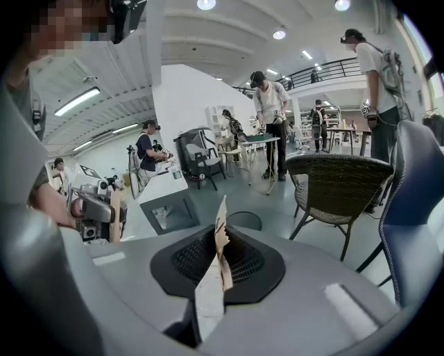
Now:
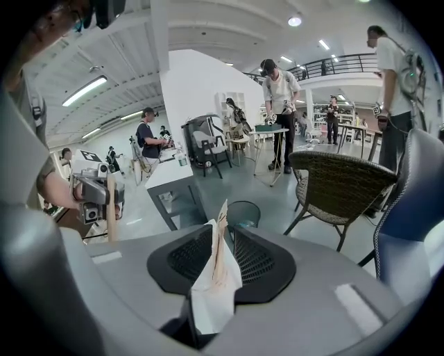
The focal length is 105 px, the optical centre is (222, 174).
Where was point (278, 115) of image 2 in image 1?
[269, 125]
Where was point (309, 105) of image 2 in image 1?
[296, 113]
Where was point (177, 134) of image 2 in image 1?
[170, 147]
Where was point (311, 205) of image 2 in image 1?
[313, 208]
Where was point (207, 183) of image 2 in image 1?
[201, 195]
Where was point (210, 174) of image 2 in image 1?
[204, 186]
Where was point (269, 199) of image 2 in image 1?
[267, 207]
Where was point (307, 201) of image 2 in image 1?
[309, 205]
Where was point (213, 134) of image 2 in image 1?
[205, 146]
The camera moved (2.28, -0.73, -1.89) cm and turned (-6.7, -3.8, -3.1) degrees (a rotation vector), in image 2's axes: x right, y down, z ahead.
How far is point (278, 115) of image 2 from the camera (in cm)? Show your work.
In image 1: (269, 125)
Lens distortion: too large to triangulate
Estimated depth ~ 119.5 cm
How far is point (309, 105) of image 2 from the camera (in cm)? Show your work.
In image 1: (296, 113)
Lens distortion: too large to triangulate
Estimated depth ~ 311.2 cm
